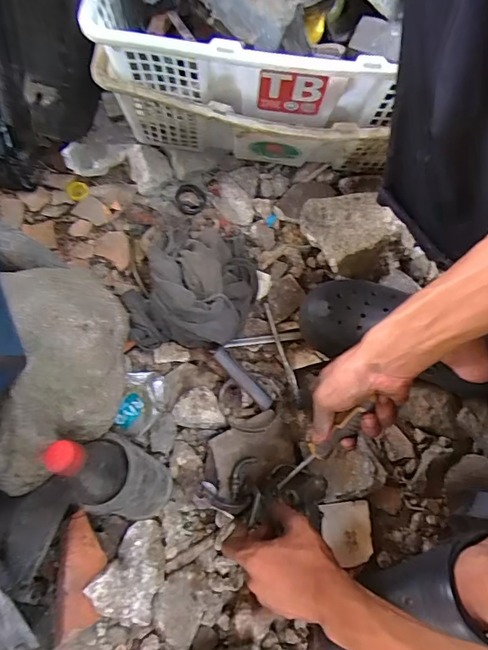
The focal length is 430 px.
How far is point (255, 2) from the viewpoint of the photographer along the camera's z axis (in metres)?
0.536

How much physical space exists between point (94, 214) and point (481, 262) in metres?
0.570

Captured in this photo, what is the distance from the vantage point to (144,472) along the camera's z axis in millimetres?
463

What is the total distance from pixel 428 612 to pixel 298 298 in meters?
0.407

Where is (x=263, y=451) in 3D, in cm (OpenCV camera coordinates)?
(2.6, 16.5, 56.1)

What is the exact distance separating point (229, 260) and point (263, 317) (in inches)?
3.99

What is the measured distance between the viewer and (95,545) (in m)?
0.503

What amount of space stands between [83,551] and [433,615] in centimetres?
37.6

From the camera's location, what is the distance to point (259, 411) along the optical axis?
0.582 metres

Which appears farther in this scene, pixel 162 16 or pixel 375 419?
pixel 162 16

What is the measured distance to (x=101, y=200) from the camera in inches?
27.48

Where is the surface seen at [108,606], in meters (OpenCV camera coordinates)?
(-0.149, 0.311, 0.476)

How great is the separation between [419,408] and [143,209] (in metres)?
0.511

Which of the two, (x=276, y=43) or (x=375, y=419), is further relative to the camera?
(x=276, y=43)

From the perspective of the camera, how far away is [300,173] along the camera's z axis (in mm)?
728

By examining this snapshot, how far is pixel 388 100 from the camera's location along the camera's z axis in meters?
0.531

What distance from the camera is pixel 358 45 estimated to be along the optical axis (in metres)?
0.533

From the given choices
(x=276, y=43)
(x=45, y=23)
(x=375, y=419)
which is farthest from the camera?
(x=276, y=43)

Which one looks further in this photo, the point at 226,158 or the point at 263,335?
the point at 226,158

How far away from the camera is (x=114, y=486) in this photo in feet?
1.414

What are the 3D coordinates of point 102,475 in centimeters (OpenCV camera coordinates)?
(-13.8, 14.7, 42.3)

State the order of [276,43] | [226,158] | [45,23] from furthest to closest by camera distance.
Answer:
[226,158]
[276,43]
[45,23]

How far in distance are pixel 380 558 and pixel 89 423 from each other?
0.383 metres
